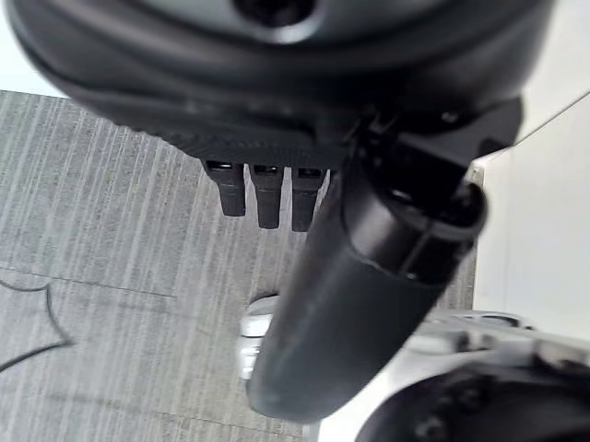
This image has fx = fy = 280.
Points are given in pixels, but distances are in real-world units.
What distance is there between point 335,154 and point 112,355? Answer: about 26.7 inches
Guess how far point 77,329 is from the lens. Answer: about 22.0 inches
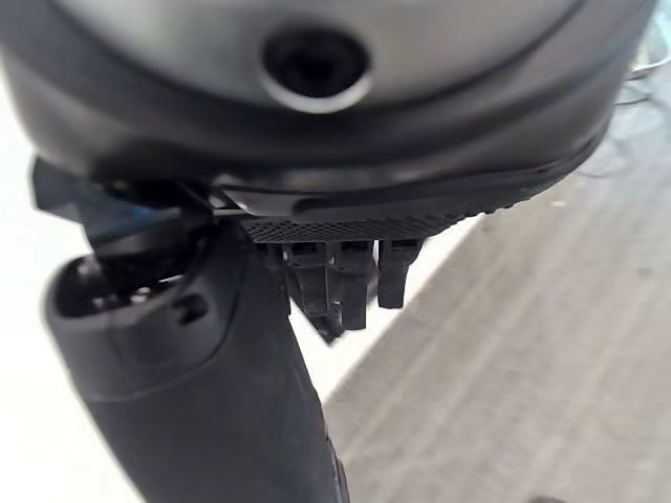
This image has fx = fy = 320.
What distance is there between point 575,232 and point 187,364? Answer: about 29.3 inches
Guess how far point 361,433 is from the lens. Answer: about 23.2 inches
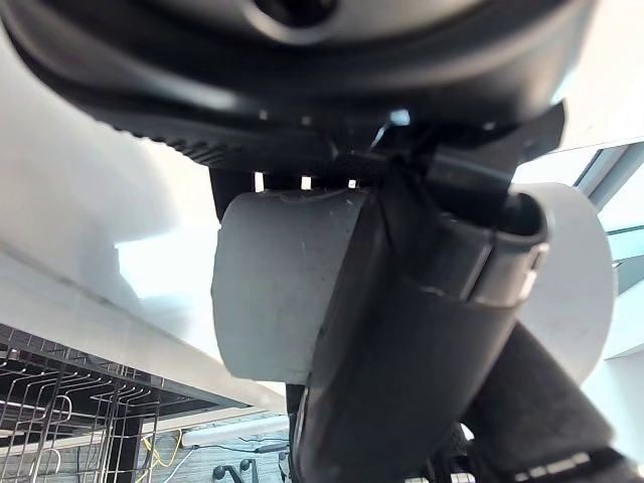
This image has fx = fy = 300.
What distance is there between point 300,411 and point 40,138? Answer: about 3.8 inches
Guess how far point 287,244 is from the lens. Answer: about 3.2 inches
